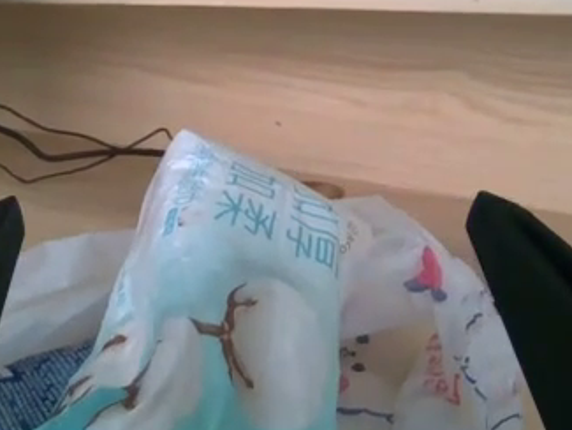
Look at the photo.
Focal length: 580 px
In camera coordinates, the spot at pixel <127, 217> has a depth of 0.502 meters.
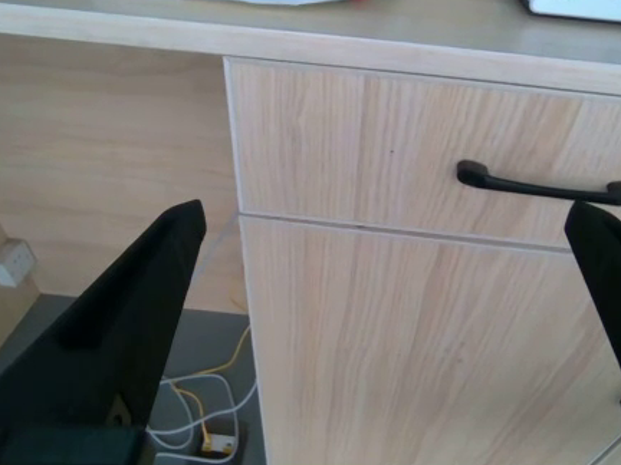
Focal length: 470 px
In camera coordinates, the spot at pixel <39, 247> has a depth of 1.179 meters.
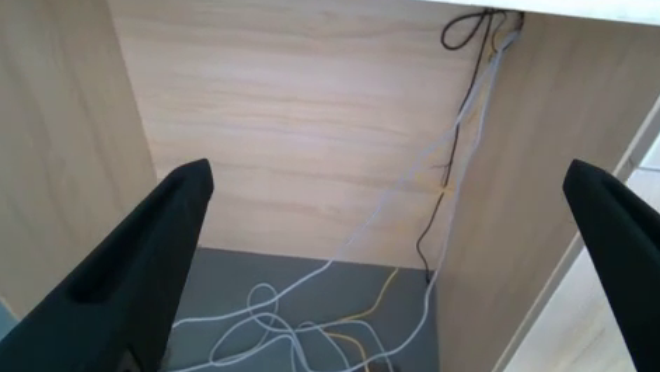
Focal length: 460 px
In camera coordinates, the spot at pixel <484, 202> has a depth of 0.844 meters.
